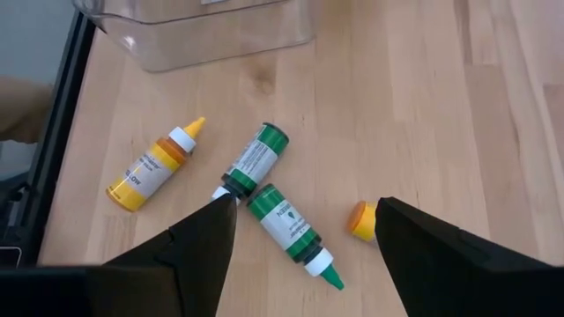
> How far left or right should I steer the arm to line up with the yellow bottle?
5.3 inches left.
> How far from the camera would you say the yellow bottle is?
I'd say 11.1 inches.
